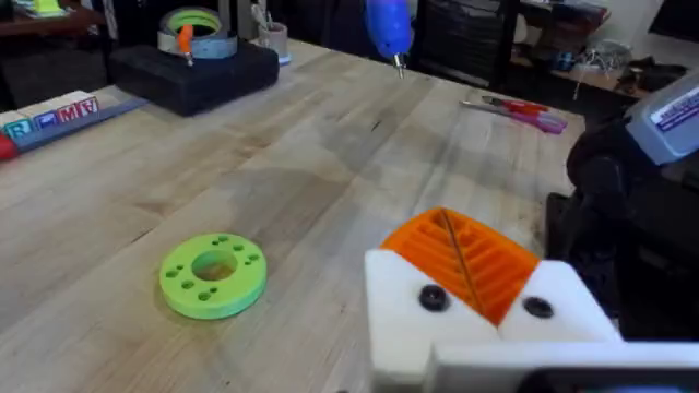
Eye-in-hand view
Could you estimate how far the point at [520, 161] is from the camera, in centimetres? 63.8 cm.
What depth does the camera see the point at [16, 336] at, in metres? 0.294 m.
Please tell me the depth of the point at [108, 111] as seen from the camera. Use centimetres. 58.2 cm.
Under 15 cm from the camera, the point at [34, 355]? Nope.
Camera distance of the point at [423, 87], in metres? 0.864 m.
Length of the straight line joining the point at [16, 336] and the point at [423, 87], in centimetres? 78.2 cm.
